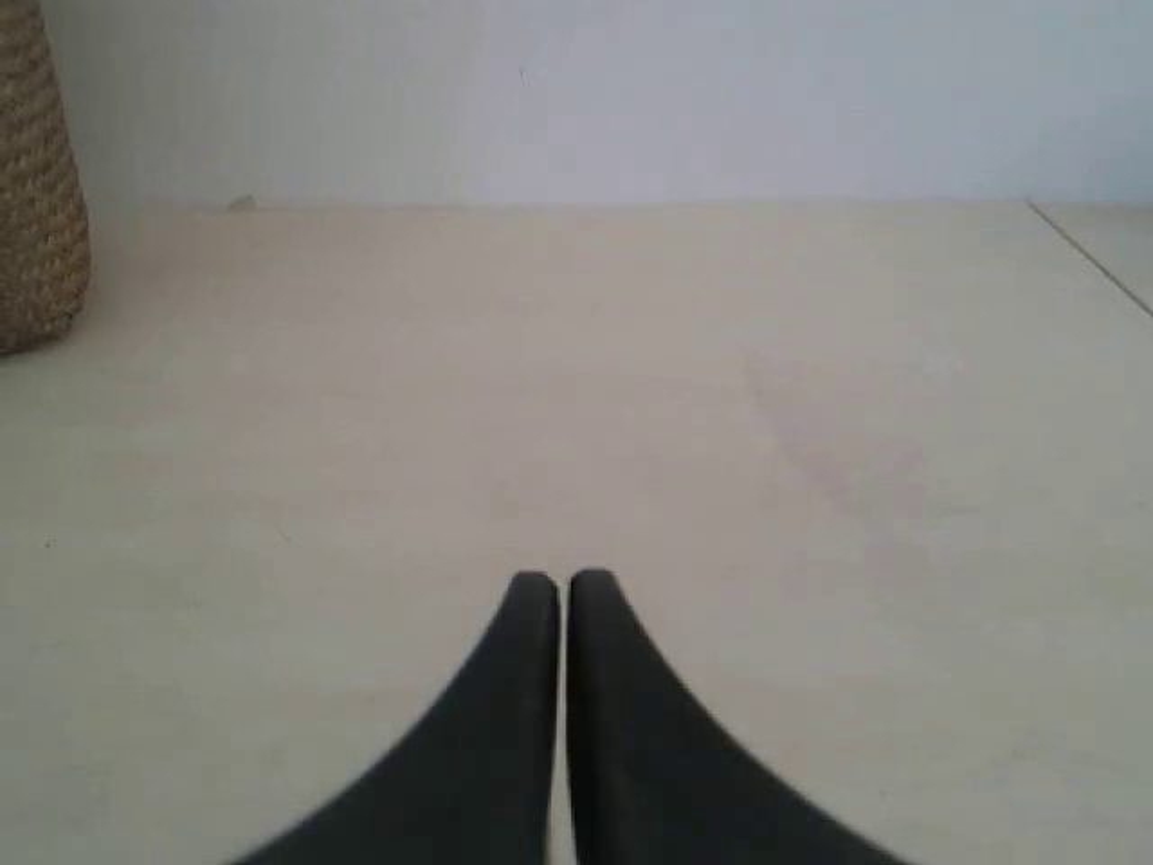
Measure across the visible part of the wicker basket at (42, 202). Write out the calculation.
True span ≈ 16.6 cm
Opposite edges: (45, 35), (45, 339)
Span in the image = 339 - 35 = 304 px
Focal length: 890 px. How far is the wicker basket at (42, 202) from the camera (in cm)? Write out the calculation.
Distance = focal length * true span / span in the image = 890 * 16.6 / 304 = 48.6 cm
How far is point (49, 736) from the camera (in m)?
0.30
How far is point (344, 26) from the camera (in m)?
0.60
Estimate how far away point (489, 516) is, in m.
0.40
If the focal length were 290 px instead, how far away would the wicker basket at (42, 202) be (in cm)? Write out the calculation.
Distance = focal length * true span / span in the image = 290 * 16.6 / 304 = 15.8 cm
